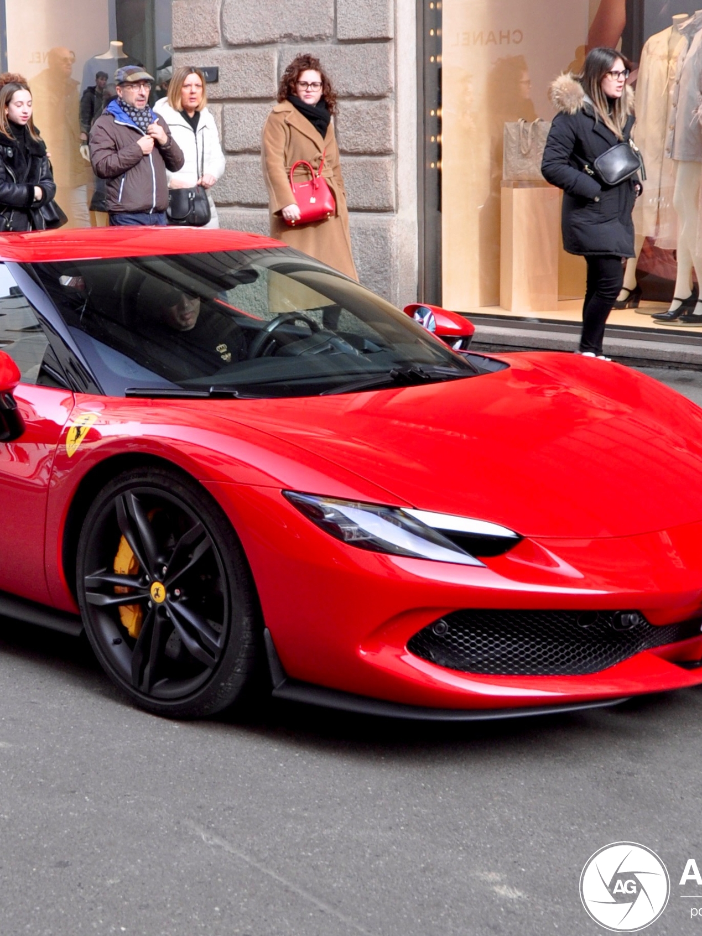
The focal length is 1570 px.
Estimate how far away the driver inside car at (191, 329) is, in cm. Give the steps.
Edges: (142, 330), (243, 330)
True size: about 29.4 cm
Size in the image = 243 - 142 = 101 px
Depth = focal length * true size / size in the image = 1570 * 29.4 / 101 = 457.0 cm
